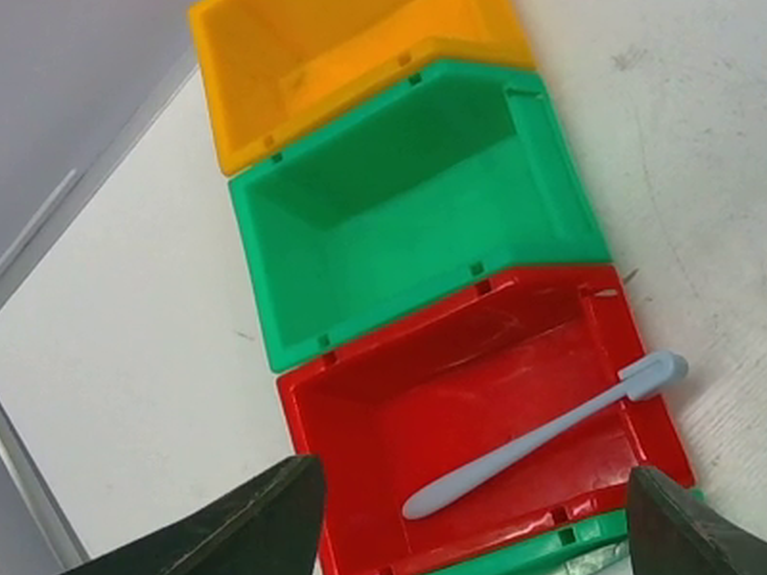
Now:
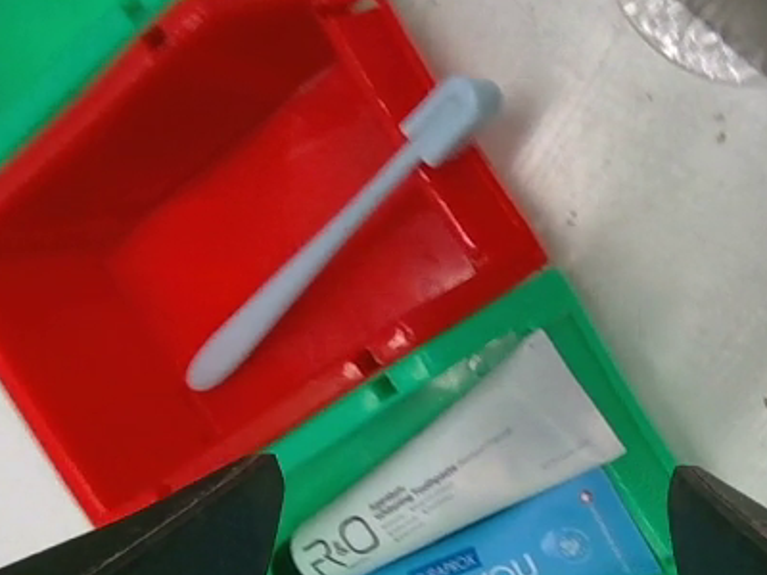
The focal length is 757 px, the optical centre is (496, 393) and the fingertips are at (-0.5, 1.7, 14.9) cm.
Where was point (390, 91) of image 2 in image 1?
[613, 349]
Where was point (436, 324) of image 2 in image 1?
[613, 503]
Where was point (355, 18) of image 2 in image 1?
[600, 299]
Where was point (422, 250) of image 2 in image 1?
[601, 457]
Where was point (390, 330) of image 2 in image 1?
[580, 499]
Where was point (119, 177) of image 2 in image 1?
[415, 360]
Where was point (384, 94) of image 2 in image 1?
[609, 350]
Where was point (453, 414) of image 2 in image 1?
out of view
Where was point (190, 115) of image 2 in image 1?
[476, 334]
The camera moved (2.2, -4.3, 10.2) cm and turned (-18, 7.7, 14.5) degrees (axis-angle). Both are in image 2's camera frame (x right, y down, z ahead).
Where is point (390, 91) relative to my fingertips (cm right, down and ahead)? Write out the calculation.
Same point in image 1: (613, 349)
Lens distortion: small
Without the rotation = (613, 349) rotated by (18, -7.7, -14.5) degrees = (468, 84)
Shift in x = 468 - 390 = 78 px
Pixels from centre = 468 - 496 = -28 px
Depth = (focal length * move right - pixels from centre * move ahead) / shift = (757 * 2.2 - (-28) * 10.2) / 78 = (1665.4 - (-285.6)) / 78 = 1951 / 78 = 25.0 cm
Right of the camera = (x - centre x) * depth / focal length = (390 - 496) * 25.0 / 757 = -3.5 cm
Down from the camera = (y - centre y) * depth / focal length = (91 - 393) * 25.0 / 757 = -10.0 cm
Offset = (right, down, depth) - fingertips = (-3.5, -10.0, 25.0) - (-0.5, 1.7, 14.9) = (-3.0, -11.7, 10.1) cm
Between the fingers? no
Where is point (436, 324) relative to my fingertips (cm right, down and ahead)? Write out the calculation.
Same point in image 1: (613, 503)
Lens distortion: small
Without the rotation = (613, 503) rotated by (18, -7.7, -14.5) degrees = (505, 245)
Shift in y = 245 - 324 = -79 px
Pixels from centre = 245 - 393 = -148 px
Depth = (focal length * move down - pixels from centre * move ahead) / shift = (757 * (-4.3) - (-148) * 10.2) / (-79) = (-3255.1 - (-1509.6)) / (-79) = -1745.5 / (-79) = 22.1 cm
Right of the camera = (x - centre x) * depth / focal length = (436 - 496) * 22.1 / 757 = -1.8 cm
Down from the camera = (y - centre y) * depth / focal length = (324 - 393) * 22.1 / 757 = -2.0 cm
Offset = (right, down, depth) - fingertips = (-1.8, -2.0, 22.1) - (-0.5, 1.7, 14.9) = (-1.3, -3.7, 7.2) cm
Between the fingers? no
